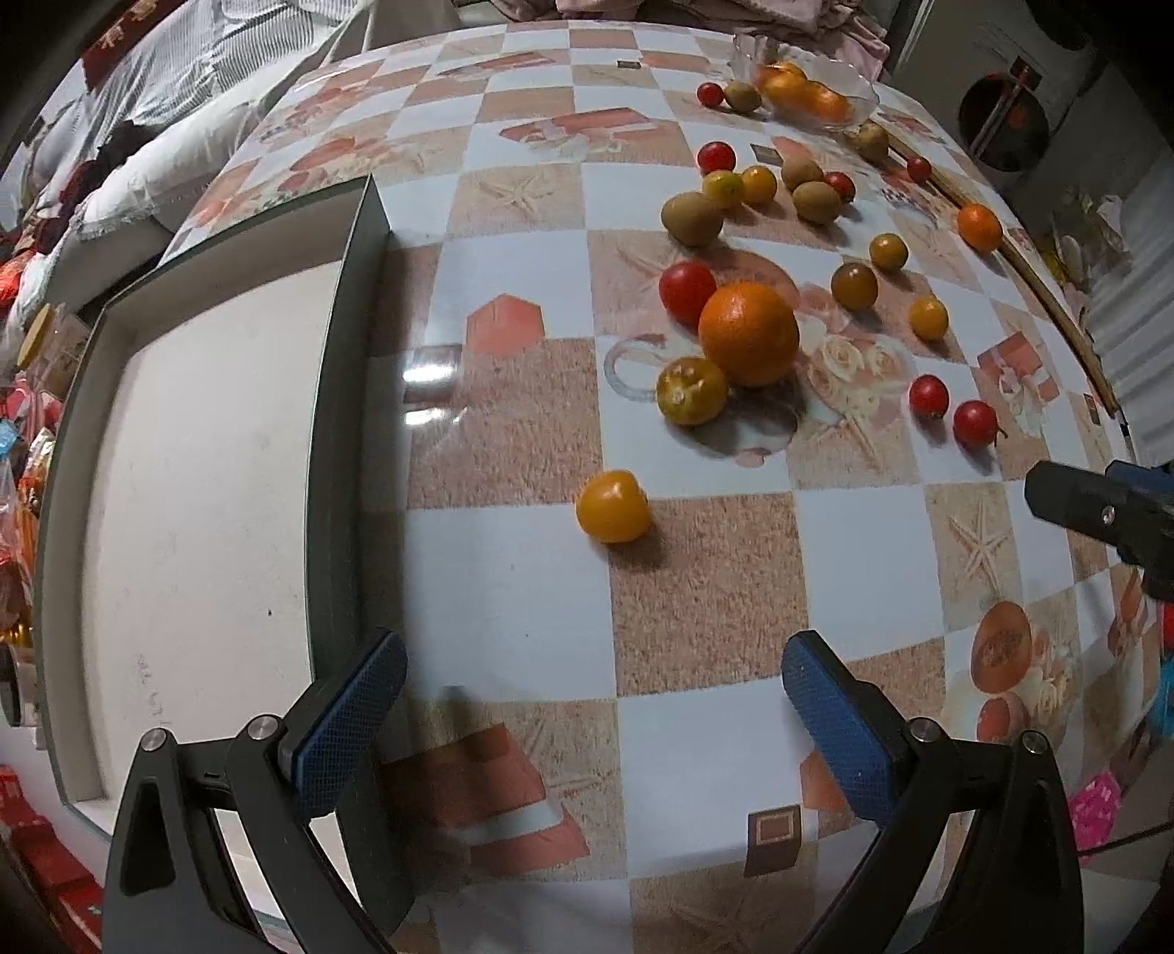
Looking at this photo, is the small yellow tomato at (613, 511) or the red tomato at (687, 282) farther from where the picture was taken?
Answer:
The farther one is the red tomato.
For a two-finger grasp, how wide is the small yellow tomato at (613, 511)?
Answer:
I'd put it at 2.1cm.
What distance separates the big orange at (748, 329) from the camera?
Answer:
Roughly 13.2cm.
Not the pixel distance, the real one: how far is the small yellow tomato at (613, 511) from the big orange at (748, 329)?
Answer:
About 7.3cm, straight-line.
